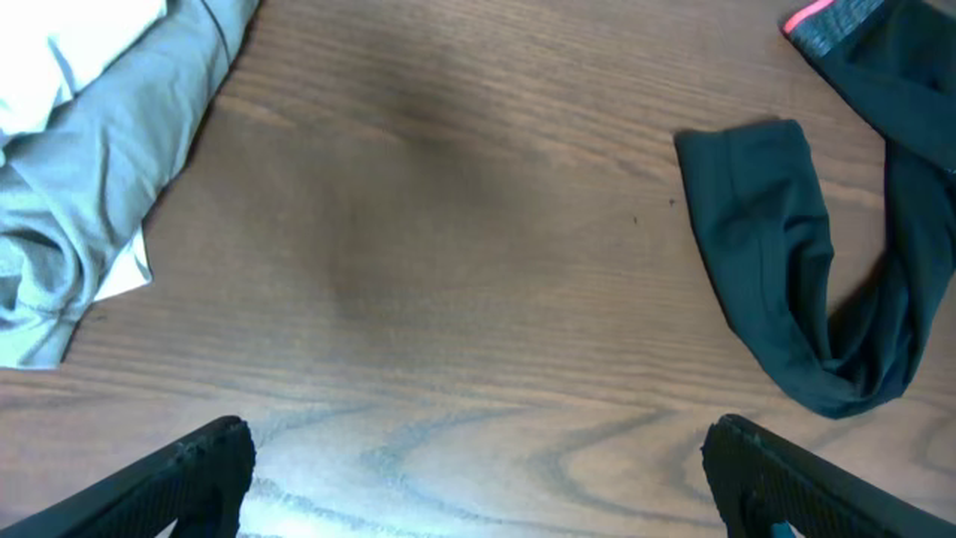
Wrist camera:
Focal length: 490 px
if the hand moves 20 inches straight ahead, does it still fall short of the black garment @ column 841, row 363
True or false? false
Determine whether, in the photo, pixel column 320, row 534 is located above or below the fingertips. Pixel column 320, row 534 appears below the fingertips in the photo.
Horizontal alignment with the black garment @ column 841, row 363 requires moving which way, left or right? The black garment @ column 841, row 363? right.
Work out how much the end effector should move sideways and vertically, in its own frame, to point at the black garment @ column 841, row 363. You'd move 10.9 inches to the right and 6.1 inches down.
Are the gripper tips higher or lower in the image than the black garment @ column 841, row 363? The gripper tips are lower in the image.
